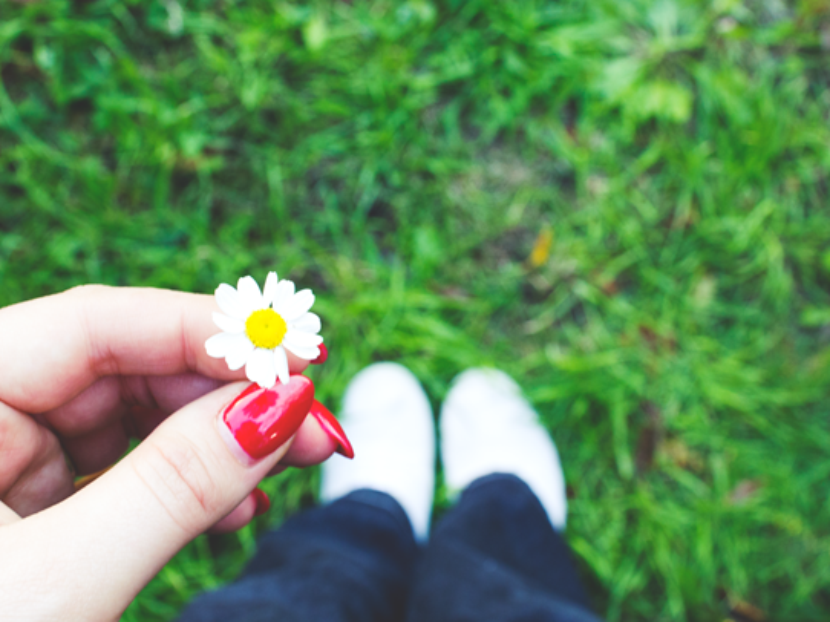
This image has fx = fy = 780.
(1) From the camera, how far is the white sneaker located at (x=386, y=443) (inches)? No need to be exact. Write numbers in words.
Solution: twenty-seven inches
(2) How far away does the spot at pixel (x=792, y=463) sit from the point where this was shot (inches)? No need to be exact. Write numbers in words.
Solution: twenty-six inches
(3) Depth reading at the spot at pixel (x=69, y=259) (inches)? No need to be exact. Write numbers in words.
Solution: twenty-five inches
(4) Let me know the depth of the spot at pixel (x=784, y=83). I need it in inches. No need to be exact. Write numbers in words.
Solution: twenty-seven inches
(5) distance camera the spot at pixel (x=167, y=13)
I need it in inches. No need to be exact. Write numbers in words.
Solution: twenty-six inches
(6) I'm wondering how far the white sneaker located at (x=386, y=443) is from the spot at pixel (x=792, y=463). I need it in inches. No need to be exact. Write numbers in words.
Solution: fourteen inches
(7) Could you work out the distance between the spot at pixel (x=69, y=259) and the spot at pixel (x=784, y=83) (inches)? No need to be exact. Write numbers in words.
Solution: twenty-five inches
